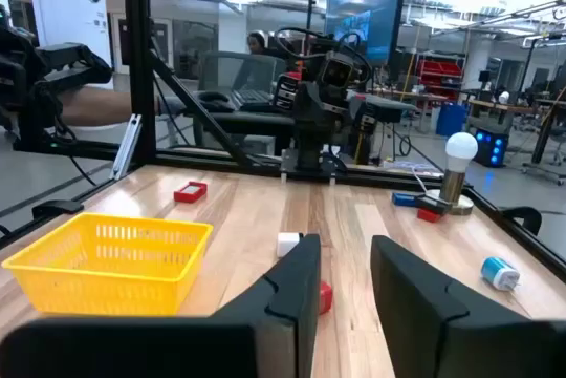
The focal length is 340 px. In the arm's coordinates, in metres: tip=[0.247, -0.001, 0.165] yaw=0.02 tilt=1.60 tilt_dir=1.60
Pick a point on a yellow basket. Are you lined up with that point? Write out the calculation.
Yellow basket: at (99, 260)
Spot straight below the gripper: below the picture
Gap right in the picture: about -0.245 m
Gap up in the picture: about 0.246 m
Picture right, in the arm's axes = (cos(yaw), sin(yaw)) = (cos(0.02), sin(0.02)) = (1.000, 0.020)
Picture up, in the arm's axes = (-sin(yaw), cos(yaw)) = (-0.020, 1.000)
Move = gap right * picture right + gap up * picture up = -0.245 * (1.000, 0.020) + 0.246 * (-0.020, 1.000) = (-0.250, 0.241) m
Target = tip + move = (0.247, -0.001) + (-0.250, 0.241) = (-0.003, 0.240) m
Distance to move = sqrt((-0.250)^2 + 0.241^2) = 0.347 m
Lined up (within 0.02 m)? 0.347 >= 0.02, so no
